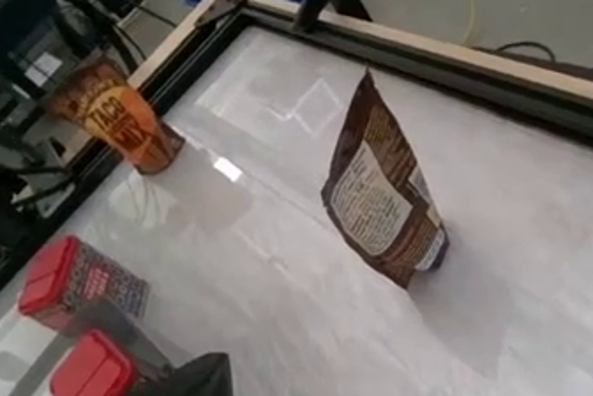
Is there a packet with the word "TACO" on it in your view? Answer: Yes, a packet with the word "TACO" on it is in view.
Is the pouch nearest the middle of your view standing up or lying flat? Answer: Standing up.
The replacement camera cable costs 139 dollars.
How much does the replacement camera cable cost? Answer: 139 dollars.
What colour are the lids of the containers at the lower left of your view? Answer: The lids are red.
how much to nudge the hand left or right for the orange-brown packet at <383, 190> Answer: Left by 0.5 centimeters.
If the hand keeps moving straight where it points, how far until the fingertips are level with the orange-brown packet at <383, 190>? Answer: Around 22.9 centimeters.
